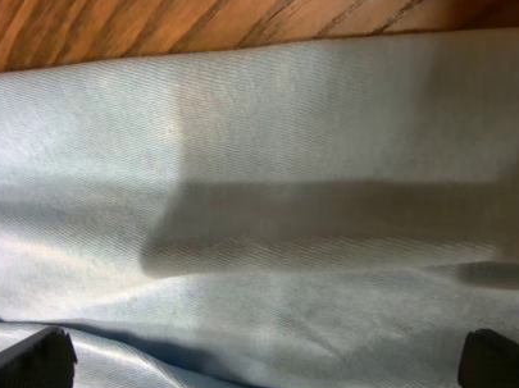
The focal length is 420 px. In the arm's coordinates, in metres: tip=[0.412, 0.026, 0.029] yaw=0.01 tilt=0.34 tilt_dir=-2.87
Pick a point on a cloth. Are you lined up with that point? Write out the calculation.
Cloth: pixel (274, 211)
Spot straight below the gripper: (305, 258)
Gap right in the image ≈ -0.011 m
Gap up in the image ≈ 0.014 m
Image right, in the arm's axes = (cos(yaw), sin(yaw)) = (cos(0.01), sin(0.01)) = (1.000, 0.010)
Image up, in the arm's axes = (-sin(yaw), cos(yaw)) = (-0.010, 1.000)
Move = gap right × image right + gap up × image up = -0.011 × (1.000, 0.010) + 0.014 × (-0.010, 1.000) = (-0.011, 0.014) m
New position = tip + move = (0.412, 0.026) + (-0.011, 0.014) = (0.401, 0.040) m
Distance to move = √((-0.011)² + 0.014²) = 0.018 m
Lined up (within 0.02 m)? 0.018 < 0.02, so yes
